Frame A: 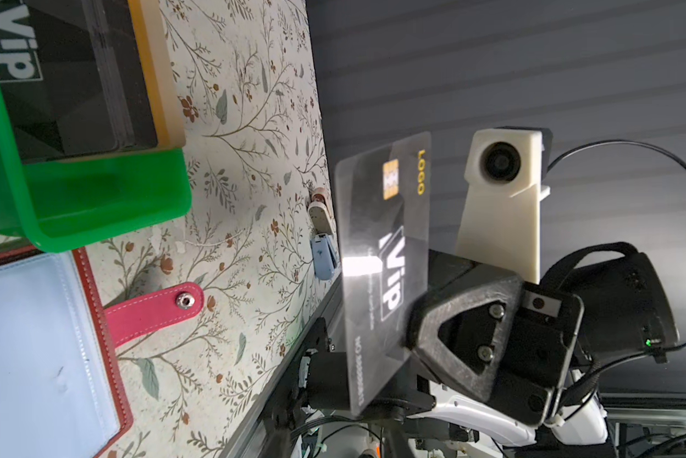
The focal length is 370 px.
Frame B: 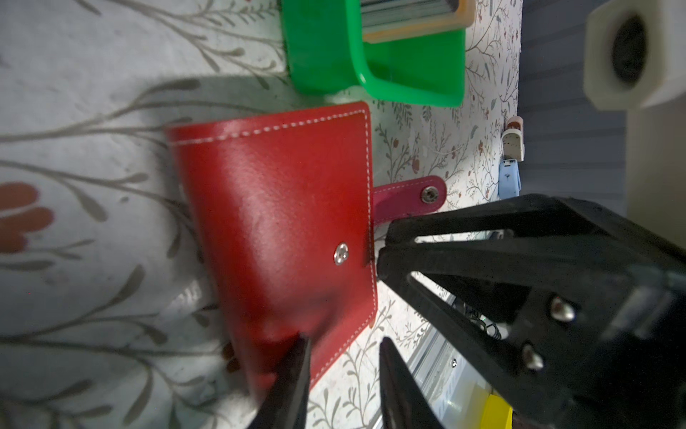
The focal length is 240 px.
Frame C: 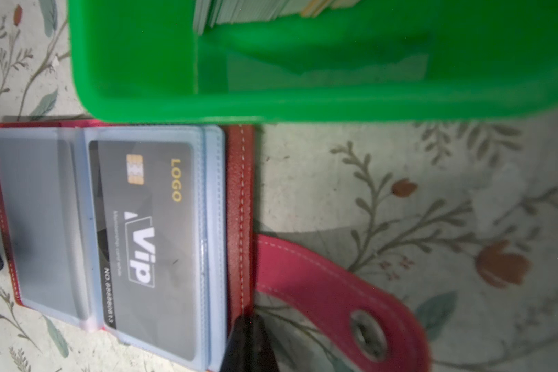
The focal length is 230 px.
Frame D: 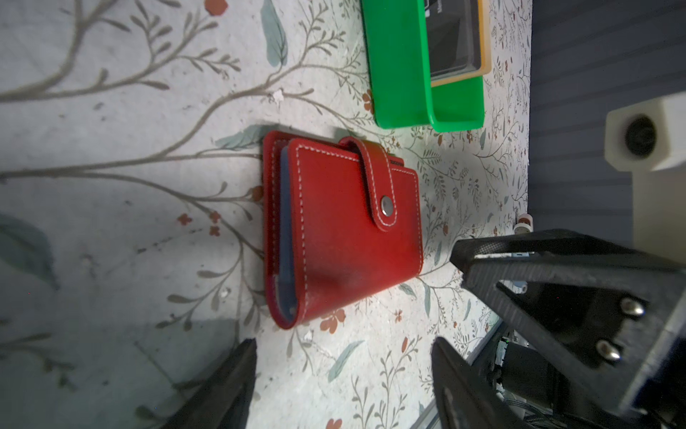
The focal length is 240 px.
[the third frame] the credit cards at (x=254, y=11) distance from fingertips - 11cm
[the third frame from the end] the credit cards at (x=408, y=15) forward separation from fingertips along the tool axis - 6cm
